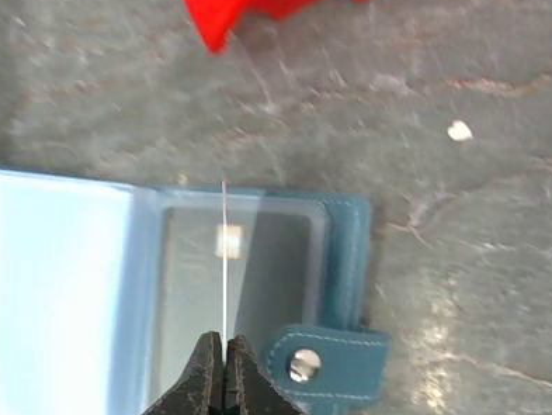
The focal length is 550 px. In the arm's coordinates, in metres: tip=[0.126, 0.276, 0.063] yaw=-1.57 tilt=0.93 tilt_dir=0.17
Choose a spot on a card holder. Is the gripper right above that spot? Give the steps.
Card holder: pixel (63, 272)
Going straight down, the gripper lands at: (258, 336)
Error right in the image: about -0.064 m
Error up in the image: about 0.024 m
Image right, in the arm's axes = (cos(yaw), sin(yaw)) = (cos(-1.57), sin(-1.57)) = (0.001, -1.000)
Image up, in the arm's axes = (-sin(yaw), cos(yaw)) = (1.000, 0.001)
Move = error right * image right + error up * image up = -0.064 * (0.001, -1.000) + 0.024 * (1.000, 0.001) = (0.024, 0.064) m
New position = tip + move = (0.126, 0.276) + (0.024, 0.064) = (0.150, 0.340) m
Distance to move = sqrt(0.024^2 + 0.064^2) = 0.068 m
Lined up (within 0.02 m)? 0.068 >= 0.02, so no
